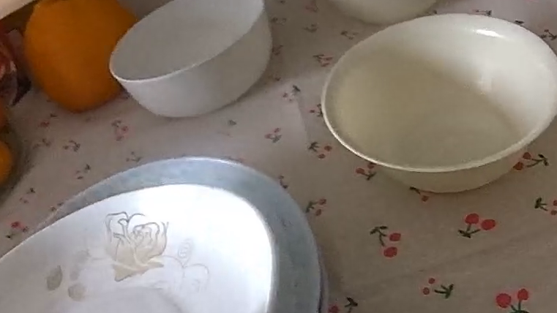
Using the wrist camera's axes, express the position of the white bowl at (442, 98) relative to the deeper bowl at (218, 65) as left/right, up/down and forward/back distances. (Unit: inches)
5 to the right, 1 down, 2 back

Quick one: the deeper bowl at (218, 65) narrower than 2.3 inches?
no

